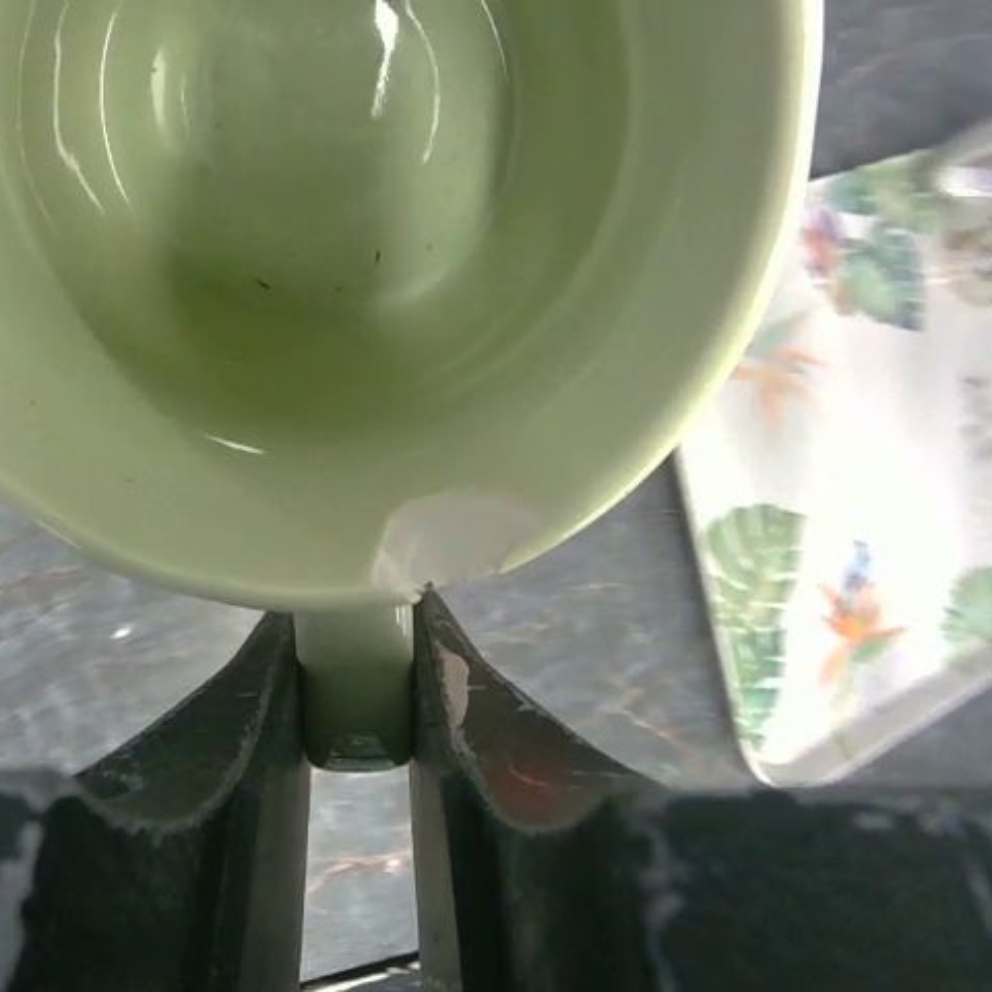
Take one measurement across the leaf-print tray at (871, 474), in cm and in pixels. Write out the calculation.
Physical span ≈ 31.0 cm
Edges: (836, 175), (949, 709)
Span in pixels = √((949 - 836)² + (709 - 175)²) = 546 px
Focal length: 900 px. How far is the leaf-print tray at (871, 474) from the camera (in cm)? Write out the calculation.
Distance from the camera = focal length · physical span / span in pixels = 900 · 31.0 / 546 = 51.1 cm
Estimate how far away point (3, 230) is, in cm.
11.4
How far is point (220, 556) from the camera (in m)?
0.104
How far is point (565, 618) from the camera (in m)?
0.425
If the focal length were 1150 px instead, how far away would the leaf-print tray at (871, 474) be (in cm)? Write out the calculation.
Distance from the camera = focal length · physical span / span in pixels = 1150 · 31.0 / 546 = 65.3 cm
